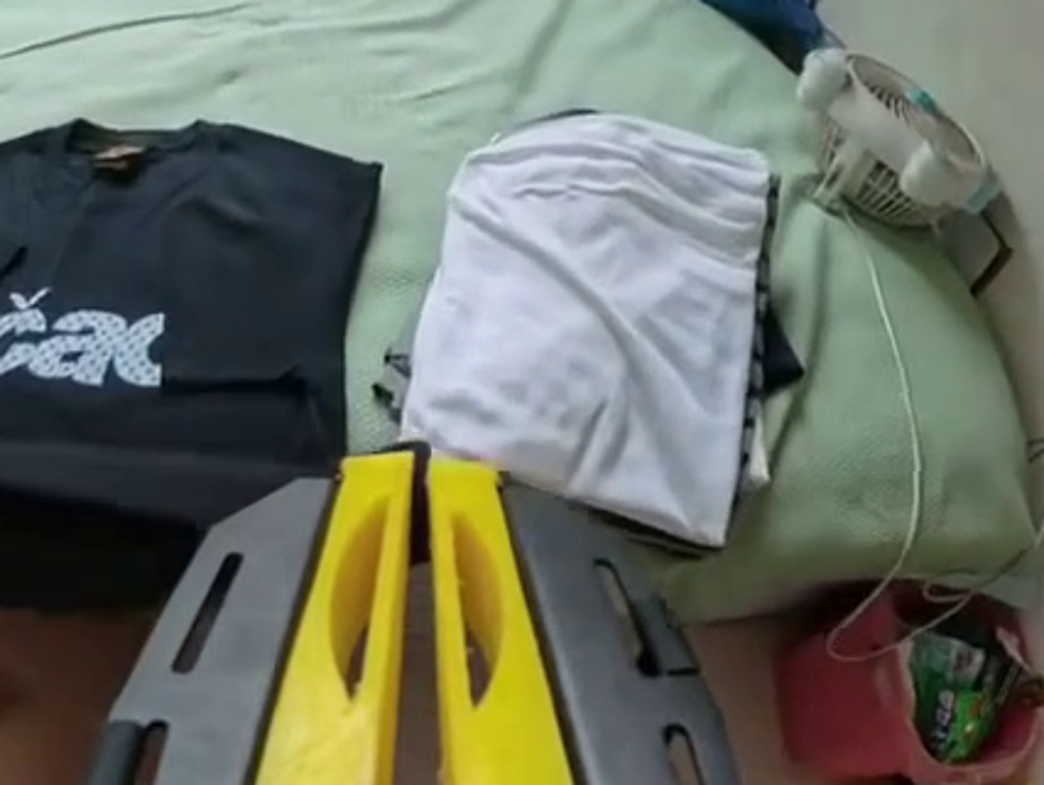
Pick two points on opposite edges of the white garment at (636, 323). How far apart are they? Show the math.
Physical size ≈ 25.4 cm
Edges: (434, 274), (750, 352)
Apparent size = √((750 − 434)² + (352 − 274)²) = 325 px
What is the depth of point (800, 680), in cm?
83.9
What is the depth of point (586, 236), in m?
0.503
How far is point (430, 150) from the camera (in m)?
0.623
